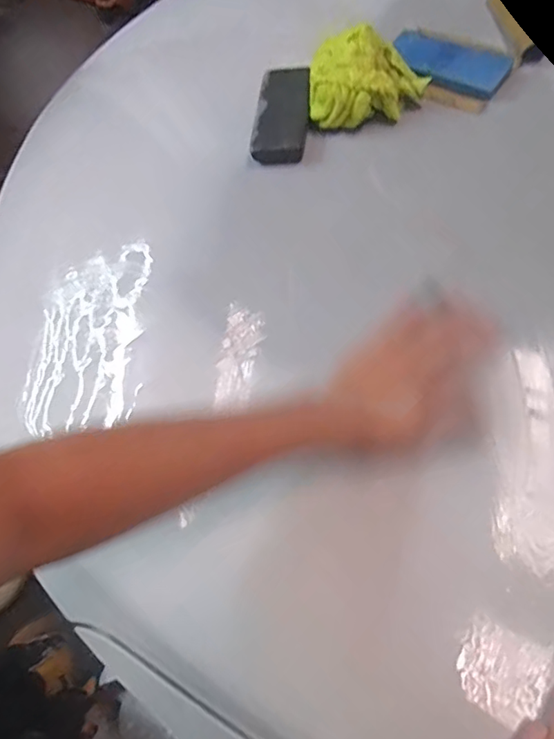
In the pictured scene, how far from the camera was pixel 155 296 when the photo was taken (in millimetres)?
563

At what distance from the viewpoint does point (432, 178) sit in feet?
1.82

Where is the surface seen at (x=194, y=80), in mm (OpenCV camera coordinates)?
(-155, -541, 951)

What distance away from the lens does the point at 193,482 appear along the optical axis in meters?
0.36

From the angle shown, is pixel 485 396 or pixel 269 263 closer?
pixel 485 396

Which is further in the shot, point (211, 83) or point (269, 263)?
point (211, 83)

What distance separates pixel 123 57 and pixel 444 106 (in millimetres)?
595

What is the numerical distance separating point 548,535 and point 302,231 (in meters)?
0.37

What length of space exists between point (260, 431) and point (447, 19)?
0.60 m

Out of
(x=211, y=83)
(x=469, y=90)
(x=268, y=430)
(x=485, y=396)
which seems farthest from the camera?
(x=211, y=83)

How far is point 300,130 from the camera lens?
23.08 inches

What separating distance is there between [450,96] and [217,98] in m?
0.57

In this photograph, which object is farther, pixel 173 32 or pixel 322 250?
pixel 173 32

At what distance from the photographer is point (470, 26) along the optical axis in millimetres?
616

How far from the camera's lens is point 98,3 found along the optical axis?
1.84 metres

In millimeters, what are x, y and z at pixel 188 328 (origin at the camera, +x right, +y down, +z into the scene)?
(-97, -45, 556)

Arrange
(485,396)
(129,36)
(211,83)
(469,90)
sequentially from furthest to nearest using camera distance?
1. (211,83)
2. (129,36)
3. (469,90)
4. (485,396)

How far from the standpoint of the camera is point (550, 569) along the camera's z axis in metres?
0.39

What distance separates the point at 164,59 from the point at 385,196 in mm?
589

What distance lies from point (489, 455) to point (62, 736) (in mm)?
504

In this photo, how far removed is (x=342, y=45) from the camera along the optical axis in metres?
0.55

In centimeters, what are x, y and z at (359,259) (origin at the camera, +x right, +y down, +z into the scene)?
(9.0, -12.0, 55.5)

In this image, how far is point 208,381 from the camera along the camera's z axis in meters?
0.56
